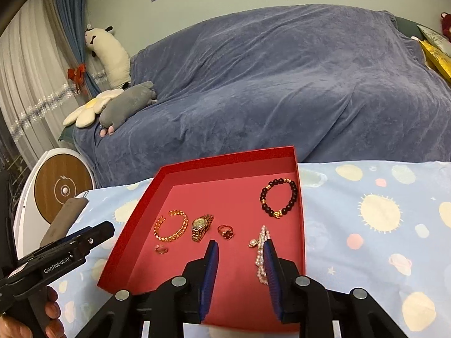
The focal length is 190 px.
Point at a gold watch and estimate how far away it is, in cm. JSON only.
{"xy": [202, 223], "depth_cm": 25.5}
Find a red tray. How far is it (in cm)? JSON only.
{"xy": [222, 187], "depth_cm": 32.0}
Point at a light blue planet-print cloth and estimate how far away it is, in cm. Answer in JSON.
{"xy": [401, 232], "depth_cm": 17.5}
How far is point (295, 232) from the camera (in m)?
0.222
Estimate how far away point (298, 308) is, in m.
0.066
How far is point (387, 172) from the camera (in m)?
0.248
